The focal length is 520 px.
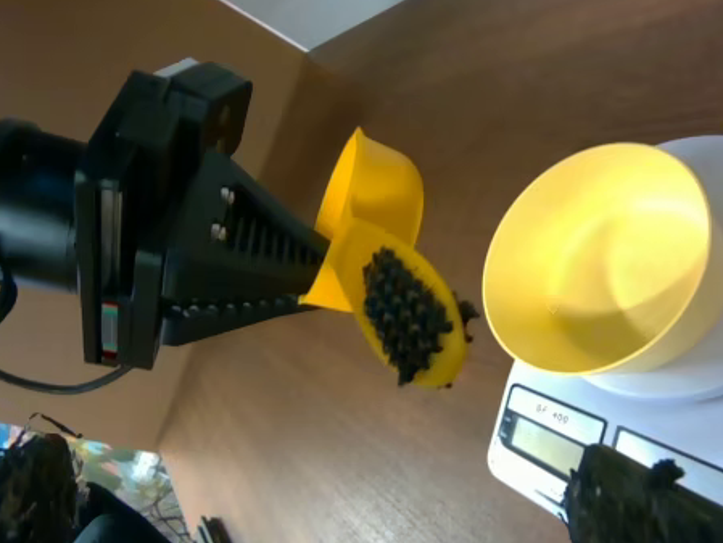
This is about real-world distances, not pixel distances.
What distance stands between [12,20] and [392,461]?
0.847 meters

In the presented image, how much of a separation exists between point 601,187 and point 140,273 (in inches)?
9.60

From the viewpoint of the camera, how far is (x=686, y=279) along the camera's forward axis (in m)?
0.262

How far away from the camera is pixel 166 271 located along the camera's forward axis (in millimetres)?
167

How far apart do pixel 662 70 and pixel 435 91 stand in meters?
0.259

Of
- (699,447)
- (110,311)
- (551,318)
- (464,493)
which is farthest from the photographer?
(464,493)

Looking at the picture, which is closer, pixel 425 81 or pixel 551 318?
pixel 551 318

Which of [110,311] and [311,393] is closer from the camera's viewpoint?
[110,311]

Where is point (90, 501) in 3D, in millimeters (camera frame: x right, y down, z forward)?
(-802, 683, 1487)

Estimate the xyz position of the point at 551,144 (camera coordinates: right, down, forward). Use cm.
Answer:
(14.9, -10.0, 42.1)

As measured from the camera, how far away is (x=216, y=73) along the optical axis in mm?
240

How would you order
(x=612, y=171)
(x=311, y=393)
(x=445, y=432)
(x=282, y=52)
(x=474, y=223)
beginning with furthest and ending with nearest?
(x=282, y=52), (x=311, y=393), (x=474, y=223), (x=445, y=432), (x=612, y=171)

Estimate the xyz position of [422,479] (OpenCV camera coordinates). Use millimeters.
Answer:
(47, 161, 408)

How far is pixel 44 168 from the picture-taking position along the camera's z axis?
0.163m

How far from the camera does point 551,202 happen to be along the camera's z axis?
1.004ft

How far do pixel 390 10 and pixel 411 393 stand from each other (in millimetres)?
564

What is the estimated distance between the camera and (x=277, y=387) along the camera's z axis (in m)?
0.645

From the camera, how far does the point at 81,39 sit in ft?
2.663

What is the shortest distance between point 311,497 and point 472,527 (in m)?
0.207

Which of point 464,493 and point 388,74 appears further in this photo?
point 388,74

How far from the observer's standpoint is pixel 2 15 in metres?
0.759

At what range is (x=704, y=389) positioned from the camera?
0.806ft

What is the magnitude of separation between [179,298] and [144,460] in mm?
2641
